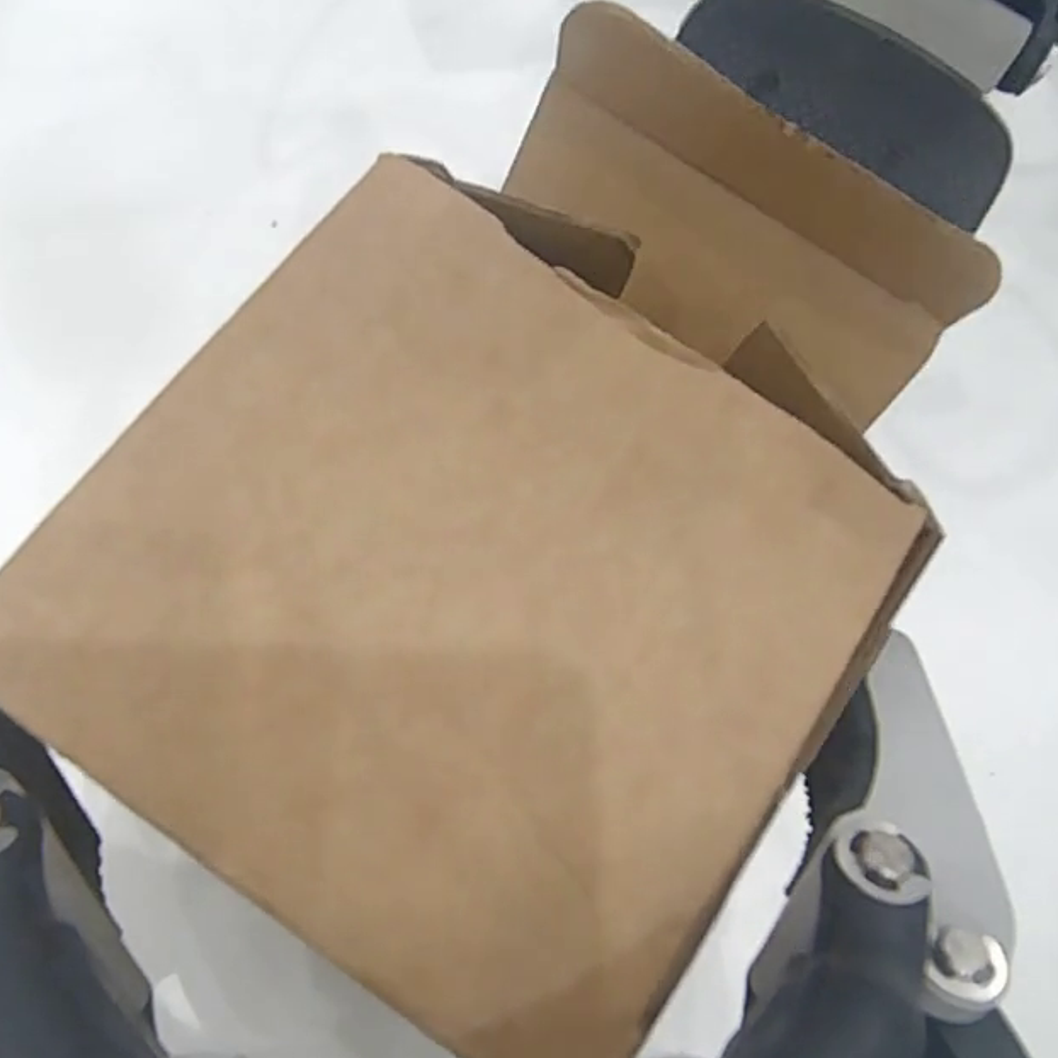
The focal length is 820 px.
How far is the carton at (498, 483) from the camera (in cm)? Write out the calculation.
Real span ≈ 8.6 cm
Endpoints: (251, 296), (826, 731)
Apparent span = √((826 − 251)² + (731 − 296)²) = 721 px
Depth = focal length × real span ÷ apparent span = 820 × 8.6 ÷ 721 = 9.8 cm
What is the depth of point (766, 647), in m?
0.095
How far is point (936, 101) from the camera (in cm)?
12.6
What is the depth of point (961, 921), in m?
0.081
